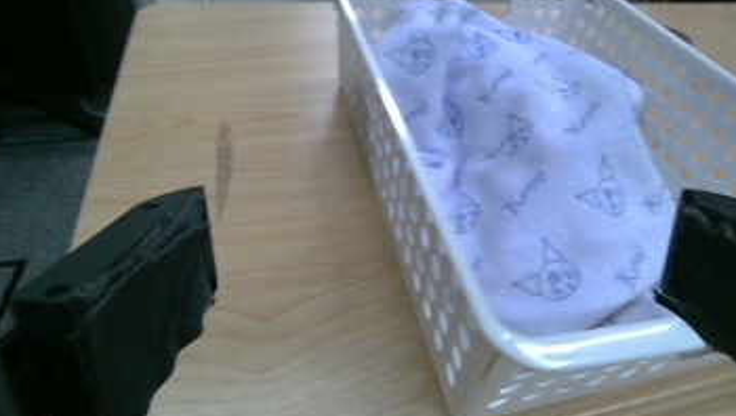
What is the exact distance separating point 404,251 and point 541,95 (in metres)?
0.114

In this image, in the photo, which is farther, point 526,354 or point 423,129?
point 423,129

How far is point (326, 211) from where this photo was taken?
26.6 cm

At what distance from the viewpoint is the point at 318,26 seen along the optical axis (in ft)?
1.400

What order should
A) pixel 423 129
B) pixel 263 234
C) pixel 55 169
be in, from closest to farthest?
pixel 263 234, pixel 423 129, pixel 55 169

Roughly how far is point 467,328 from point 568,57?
202 mm

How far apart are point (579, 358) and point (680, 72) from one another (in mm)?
236

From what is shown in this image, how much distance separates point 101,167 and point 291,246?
12.9 centimetres

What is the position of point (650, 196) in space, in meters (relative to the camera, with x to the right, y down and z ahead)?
(0.143, -0.006, 0.223)

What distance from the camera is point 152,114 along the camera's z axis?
31.6cm

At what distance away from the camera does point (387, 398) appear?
19.5 centimetres

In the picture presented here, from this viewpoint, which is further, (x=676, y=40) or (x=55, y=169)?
(x=55, y=169)

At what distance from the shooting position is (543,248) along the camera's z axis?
206mm

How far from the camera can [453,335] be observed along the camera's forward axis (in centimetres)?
16.9

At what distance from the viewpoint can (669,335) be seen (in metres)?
0.144

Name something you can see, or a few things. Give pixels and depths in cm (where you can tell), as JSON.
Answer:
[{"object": "cloth", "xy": [535, 154], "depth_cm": 22.3}, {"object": "basket", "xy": [440, 267]}]

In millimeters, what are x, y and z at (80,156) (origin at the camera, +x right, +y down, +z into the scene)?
(-726, -131, 1186)

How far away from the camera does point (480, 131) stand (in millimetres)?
258
